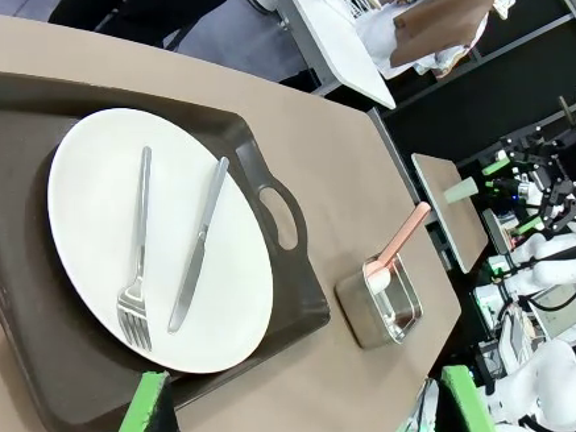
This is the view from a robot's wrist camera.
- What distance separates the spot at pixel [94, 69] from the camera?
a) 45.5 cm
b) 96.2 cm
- a) 45.5 cm
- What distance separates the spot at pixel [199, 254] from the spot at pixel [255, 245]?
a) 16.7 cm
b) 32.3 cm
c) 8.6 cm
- c) 8.6 cm
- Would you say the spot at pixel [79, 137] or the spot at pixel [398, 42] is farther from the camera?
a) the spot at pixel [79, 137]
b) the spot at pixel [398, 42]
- b) the spot at pixel [398, 42]
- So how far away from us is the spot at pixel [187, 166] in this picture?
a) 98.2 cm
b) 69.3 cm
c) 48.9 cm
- c) 48.9 cm
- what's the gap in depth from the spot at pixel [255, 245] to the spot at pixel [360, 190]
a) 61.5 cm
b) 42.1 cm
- b) 42.1 cm
